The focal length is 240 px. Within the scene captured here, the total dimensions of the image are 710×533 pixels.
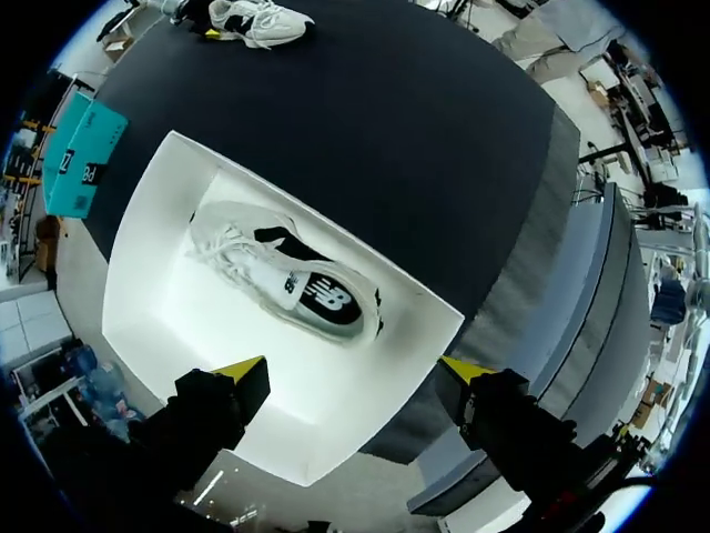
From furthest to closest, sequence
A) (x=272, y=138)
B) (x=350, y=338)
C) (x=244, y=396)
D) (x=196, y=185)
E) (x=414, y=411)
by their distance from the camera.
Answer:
(x=414, y=411) > (x=272, y=138) > (x=196, y=185) > (x=350, y=338) > (x=244, y=396)

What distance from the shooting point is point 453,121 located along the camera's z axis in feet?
1.050

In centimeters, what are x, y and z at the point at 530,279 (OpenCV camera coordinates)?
(34.0, 1.4, 35.5)

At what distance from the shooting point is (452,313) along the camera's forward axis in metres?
0.216

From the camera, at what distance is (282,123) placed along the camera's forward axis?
0.308 metres

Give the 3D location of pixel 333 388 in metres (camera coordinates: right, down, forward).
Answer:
(-0.032, 0.187, 0.345)

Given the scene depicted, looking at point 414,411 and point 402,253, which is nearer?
point 402,253

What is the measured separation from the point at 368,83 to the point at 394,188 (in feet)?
0.670

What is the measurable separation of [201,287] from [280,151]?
0.811 ft

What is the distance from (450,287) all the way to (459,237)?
0.079 metres

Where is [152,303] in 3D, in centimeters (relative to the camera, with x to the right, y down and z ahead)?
(-35.9, 5.7, 30.3)

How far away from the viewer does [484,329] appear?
0.355 metres

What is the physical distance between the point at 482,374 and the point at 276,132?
15.31 inches

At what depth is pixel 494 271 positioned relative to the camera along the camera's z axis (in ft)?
1.133

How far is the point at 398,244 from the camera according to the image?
33.3 centimetres

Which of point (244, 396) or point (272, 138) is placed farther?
point (272, 138)

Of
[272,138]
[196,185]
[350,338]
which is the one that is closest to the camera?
[350,338]

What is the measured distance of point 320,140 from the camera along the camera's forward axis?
0.314m

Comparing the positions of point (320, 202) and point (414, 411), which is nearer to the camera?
point (320, 202)

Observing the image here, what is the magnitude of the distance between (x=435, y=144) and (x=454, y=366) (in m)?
0.352

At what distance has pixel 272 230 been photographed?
27.3 cm

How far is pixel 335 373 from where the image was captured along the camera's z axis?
0.343 meters
